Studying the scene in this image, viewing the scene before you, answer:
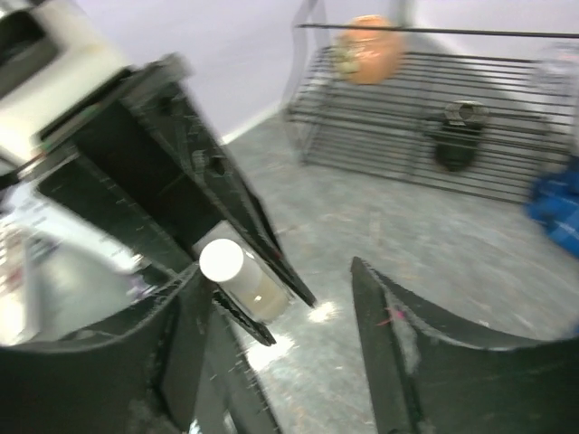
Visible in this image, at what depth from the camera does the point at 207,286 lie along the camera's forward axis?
0.447 feet

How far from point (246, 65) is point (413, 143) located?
15.81 inches

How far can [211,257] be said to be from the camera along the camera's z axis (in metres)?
0.126

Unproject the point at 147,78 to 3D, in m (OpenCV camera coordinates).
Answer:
(-0.055, -0.055, 0.138)

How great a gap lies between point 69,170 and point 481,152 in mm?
707

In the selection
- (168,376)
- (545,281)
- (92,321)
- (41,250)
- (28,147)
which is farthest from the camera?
(41,250)

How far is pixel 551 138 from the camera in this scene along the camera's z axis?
0.647 m

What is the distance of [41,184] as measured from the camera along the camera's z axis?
0.418 feet

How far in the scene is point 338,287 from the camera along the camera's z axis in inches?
24.43

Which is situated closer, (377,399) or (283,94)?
(377,399)

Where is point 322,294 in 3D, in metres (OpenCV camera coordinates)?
(0.061, 0.134, 0.621)

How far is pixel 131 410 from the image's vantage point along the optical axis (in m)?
0.071

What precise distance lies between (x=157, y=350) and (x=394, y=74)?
25.41 inches

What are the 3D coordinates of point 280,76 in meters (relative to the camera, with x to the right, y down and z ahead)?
(-0.019, -0.341, 0.851)

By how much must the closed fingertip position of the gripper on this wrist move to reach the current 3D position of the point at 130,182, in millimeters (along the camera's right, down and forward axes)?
(-70, -37, 12)

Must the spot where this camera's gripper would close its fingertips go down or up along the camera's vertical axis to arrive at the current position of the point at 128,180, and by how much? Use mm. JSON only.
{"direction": "up", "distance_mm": 38}

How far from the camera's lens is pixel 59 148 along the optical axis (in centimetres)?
13.3

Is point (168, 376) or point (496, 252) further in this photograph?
point (496, 252)

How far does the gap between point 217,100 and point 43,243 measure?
20.80 inches

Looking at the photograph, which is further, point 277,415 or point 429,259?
point 429,259

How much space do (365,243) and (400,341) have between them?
56.8cm

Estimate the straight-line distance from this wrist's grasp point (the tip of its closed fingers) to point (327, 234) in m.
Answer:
0.526

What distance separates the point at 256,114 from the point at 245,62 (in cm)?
12.4

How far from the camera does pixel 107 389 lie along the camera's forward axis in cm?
6.1

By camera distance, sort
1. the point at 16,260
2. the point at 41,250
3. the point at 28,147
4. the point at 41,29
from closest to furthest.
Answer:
the point at 41,29
the point at 28,147
the point at 16,260
the point at 41,250

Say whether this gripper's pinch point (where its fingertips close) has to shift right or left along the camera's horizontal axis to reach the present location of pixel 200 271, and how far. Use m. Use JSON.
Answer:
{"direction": "left", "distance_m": 0.030}

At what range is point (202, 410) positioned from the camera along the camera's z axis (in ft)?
1.896
